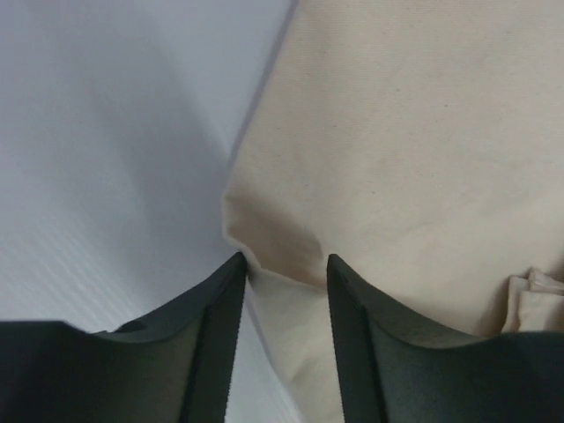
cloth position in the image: (405,159)
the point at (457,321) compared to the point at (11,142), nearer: point at (11,142)
